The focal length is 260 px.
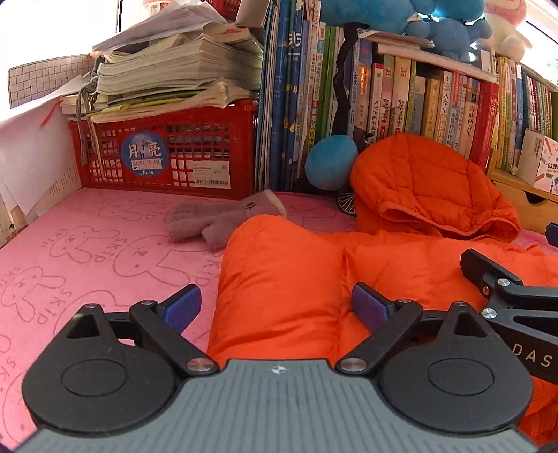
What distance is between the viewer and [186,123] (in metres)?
0.336

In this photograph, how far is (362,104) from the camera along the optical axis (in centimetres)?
33.2

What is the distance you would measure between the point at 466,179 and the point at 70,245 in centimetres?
56.3

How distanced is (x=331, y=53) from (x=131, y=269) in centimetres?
36.0

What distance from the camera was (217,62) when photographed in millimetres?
270

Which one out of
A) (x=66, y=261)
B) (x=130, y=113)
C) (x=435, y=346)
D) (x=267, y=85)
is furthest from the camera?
(x=267, y=85)

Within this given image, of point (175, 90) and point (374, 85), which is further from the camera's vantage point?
point (374, 85)

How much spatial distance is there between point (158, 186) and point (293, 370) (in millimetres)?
407

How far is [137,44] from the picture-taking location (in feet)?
0.876

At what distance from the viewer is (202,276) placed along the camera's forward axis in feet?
0.765

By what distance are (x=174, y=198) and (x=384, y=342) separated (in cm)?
36.9

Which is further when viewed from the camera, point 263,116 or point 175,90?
point 263,116

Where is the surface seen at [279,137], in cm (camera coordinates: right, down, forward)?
(0.1, -12.3, 34.7)

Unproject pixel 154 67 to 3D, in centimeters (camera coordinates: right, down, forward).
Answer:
(-15.7, -20.1, 25.8)

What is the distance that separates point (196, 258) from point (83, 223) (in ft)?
0.694

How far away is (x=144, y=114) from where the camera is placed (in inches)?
10.26

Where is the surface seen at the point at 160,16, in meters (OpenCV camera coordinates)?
(-0.146, -0.260, 0.220)

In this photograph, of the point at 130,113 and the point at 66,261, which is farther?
the point at 130,113

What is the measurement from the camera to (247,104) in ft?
1.010

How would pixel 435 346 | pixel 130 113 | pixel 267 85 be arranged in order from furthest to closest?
pixel 267 85 > pixel 130 113 > pixel 435 346

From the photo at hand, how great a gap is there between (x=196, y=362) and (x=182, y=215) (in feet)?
0.840

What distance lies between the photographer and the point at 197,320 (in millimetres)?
189

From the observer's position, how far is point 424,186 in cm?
30.4
